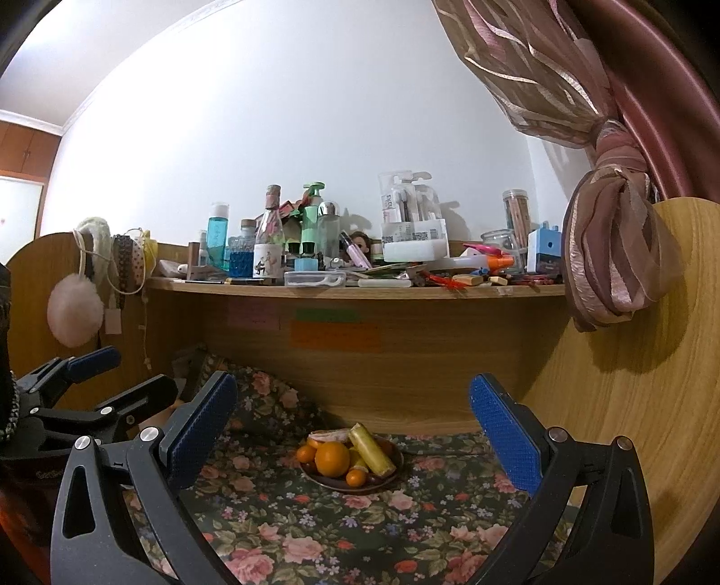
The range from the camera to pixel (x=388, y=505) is 34.5 centimetres.
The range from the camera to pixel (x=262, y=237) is 43.0 centimetres.
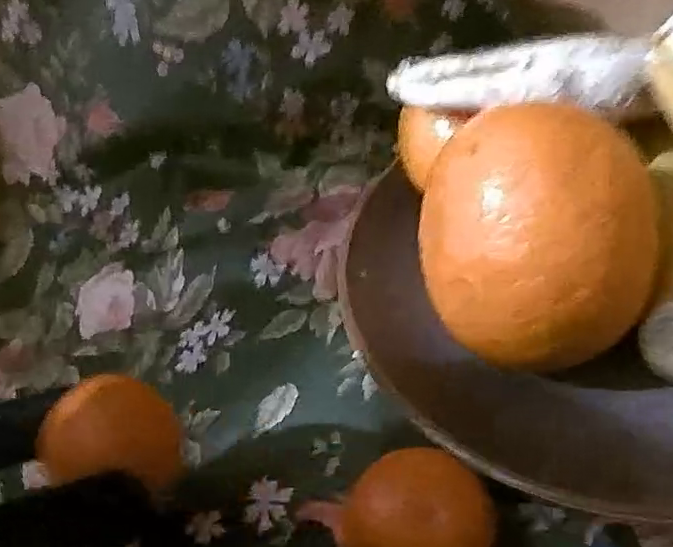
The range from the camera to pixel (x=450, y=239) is 13.5 centimetres.
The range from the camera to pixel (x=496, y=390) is 15.4 centimetres.
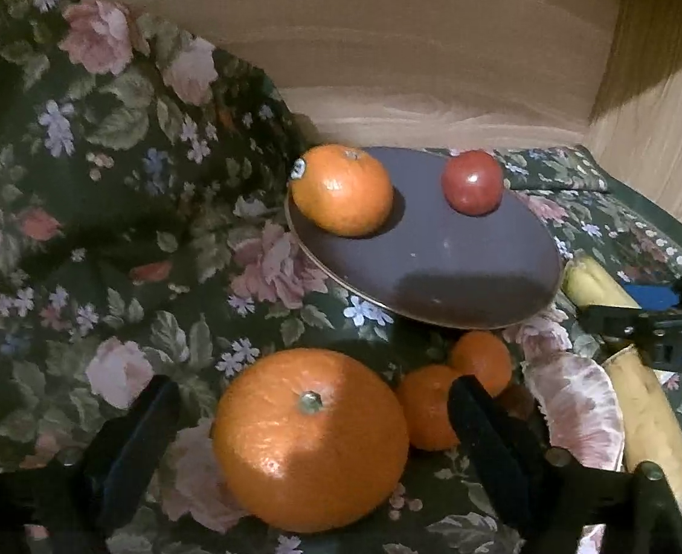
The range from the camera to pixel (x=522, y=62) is 32.6 centimetres.
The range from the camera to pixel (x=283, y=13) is 23.7 centimetres.
